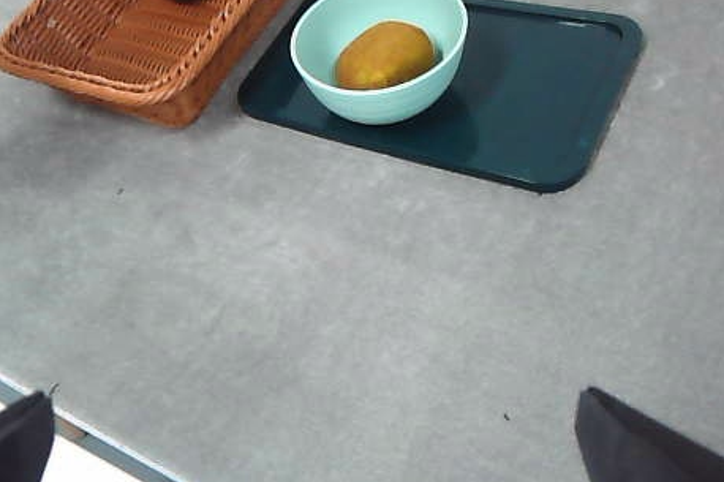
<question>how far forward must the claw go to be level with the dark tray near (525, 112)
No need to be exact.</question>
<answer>Approx. 15 inches.</answer>
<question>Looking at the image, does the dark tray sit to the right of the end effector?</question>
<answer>Yes.</answer>
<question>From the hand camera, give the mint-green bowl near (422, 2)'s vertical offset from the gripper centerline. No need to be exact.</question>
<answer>2 inches up.</answer>
